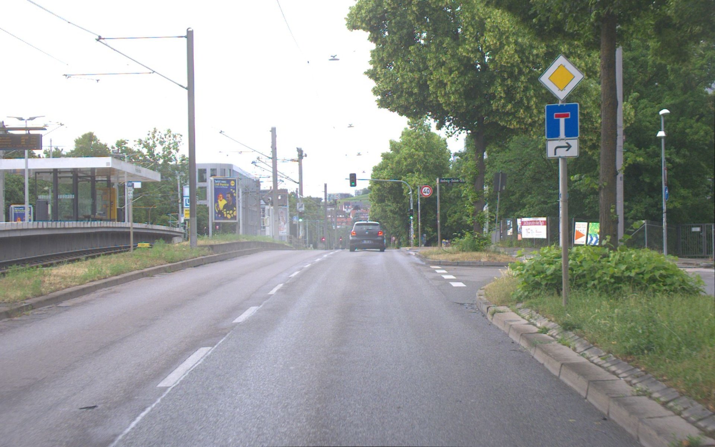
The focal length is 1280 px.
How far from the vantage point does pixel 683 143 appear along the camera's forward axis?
57087 mm

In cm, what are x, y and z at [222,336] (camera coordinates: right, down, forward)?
(-154, 135, 1481)

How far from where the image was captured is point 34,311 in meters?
18.2

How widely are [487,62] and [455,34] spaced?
175cm

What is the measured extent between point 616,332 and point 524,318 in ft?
12.6

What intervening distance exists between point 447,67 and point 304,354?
25368 millimetres

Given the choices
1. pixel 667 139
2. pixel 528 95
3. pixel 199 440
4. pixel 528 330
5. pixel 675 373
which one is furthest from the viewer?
pixel 667 139

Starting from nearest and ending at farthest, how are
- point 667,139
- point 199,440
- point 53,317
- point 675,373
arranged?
point 199,440, point 675,373, point 53,317, point 667,139

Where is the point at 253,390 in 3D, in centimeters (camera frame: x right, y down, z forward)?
(-82, 137, 1028)

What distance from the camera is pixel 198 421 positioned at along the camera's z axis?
28.9 feet

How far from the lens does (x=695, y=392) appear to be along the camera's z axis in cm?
877

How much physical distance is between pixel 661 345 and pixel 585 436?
2.40 meters

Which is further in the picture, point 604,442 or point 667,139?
point 667,139

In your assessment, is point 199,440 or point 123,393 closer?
point 199,440

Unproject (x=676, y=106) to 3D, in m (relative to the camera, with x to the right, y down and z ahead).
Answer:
(14.30, -4.99, 56.80)

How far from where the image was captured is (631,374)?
10.2m

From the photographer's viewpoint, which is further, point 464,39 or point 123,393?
point 464,39

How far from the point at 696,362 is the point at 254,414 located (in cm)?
355

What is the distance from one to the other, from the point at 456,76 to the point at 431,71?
4.12 feet

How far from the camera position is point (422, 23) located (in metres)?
38.8

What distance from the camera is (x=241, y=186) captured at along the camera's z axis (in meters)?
53.8

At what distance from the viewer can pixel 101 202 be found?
61.1m

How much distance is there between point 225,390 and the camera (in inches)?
403
